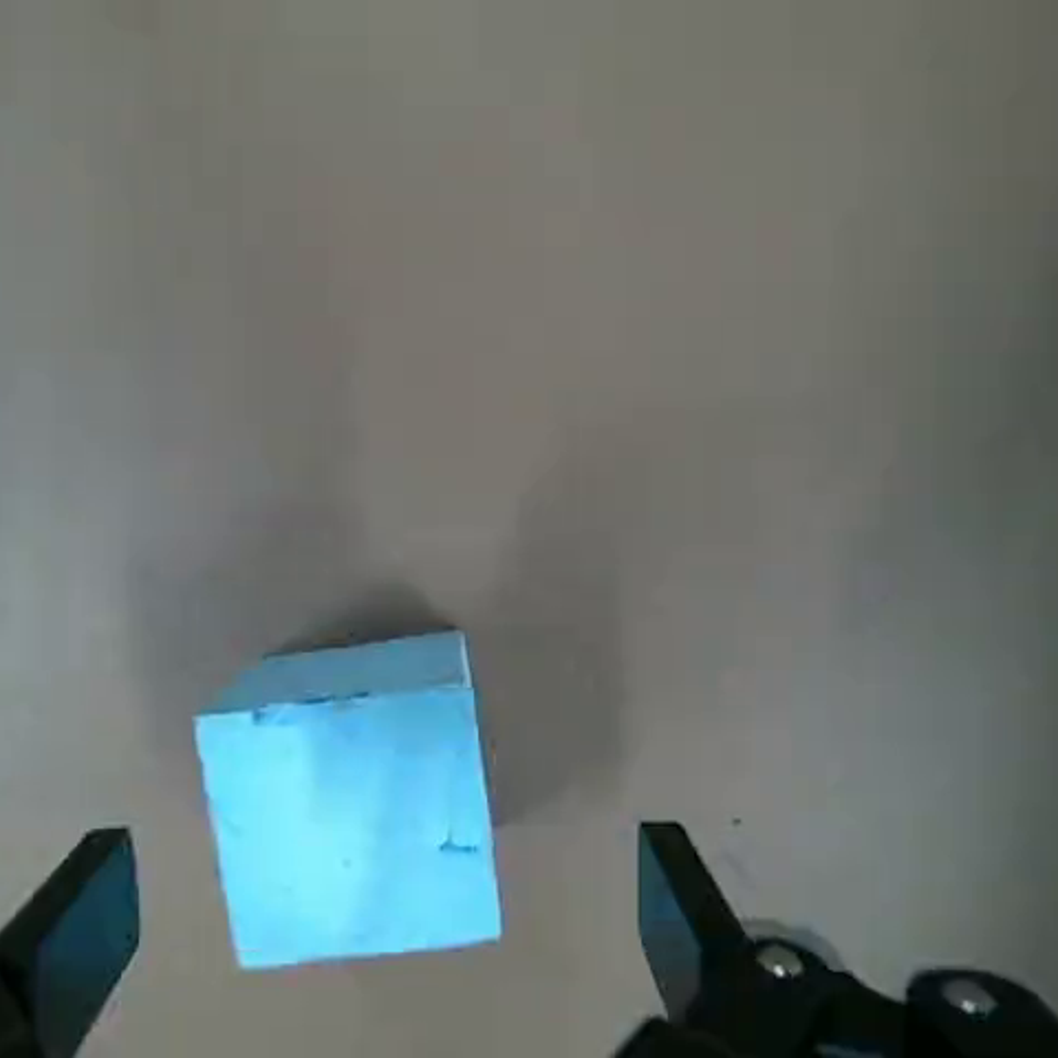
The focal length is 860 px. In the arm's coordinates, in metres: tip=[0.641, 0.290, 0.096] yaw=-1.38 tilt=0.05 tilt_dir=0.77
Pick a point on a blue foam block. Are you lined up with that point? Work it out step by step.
Blue foam block: pixel (351, 799)
Where the gripper would land: (407, 768)
Offset right in the picture ≈ -0.013 m
Offset up in the picture ≈ -0.008 m
Picture right, in the arm's axes = (cos(yaw), sin(yaw)) = (cos(-1.38), sin(-1.38)) = (0.190, -0.982)
Picture up, in the arm's axes = (-sin(yaw), cos(yaw)) = (0.982, 0.190)
Move = offset right × picture right + offset up × picture up = -0.013 × (0.190, -0.982) + (-0.008) × (0.982, 0.190) = (-0.010, 0.011) m
New position = tip + move = (0.641, 0.290) + (-0.010, 0.011) = (0.631, 0.301) m
Length of the move = √((-0.010)² + 0.011²) = 0.015 m
Lined up (within 0.02 m)? 0.015 < 0.02, so yes
